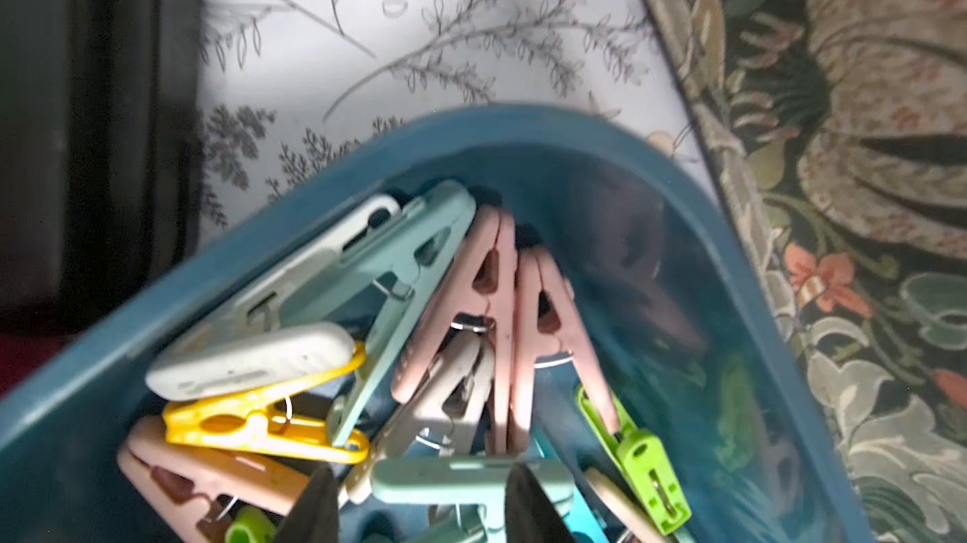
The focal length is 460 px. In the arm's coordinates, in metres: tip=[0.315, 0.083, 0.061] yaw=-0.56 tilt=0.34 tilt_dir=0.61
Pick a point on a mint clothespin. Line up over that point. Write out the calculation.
Mint clothespin: pixel (464, 480)
Going straight down, the gripper lands at: (403, 408)
Offset right in the image ≈ 0.014 m
Offset up in the image ≈ -0.013 m
Image right, in the arm's axes = (cos(yaw), sin(yaw)) = (cos(-0.56), sin(-0.56)) = (0.847, -0.531)
Image up, in the arm's axes = (-sin(yaw), cos(yaw)) = (0.531, 0.847)
Move = offset right × image right + offset up × image up = 0.014 × (0.847, -0.531) + (-0.013) × (0.531, 0.847) = (0.005, -0.018) m
New position = tip + move = (0.315, 0.083) + (0.005, -0.018) = (0.320, 0.065) m
Length of the move = √(0.005² + (-0.018)²) = 0.019 m
Lined up already (within 0.02 m)? 0.019 < 0.02, so yes
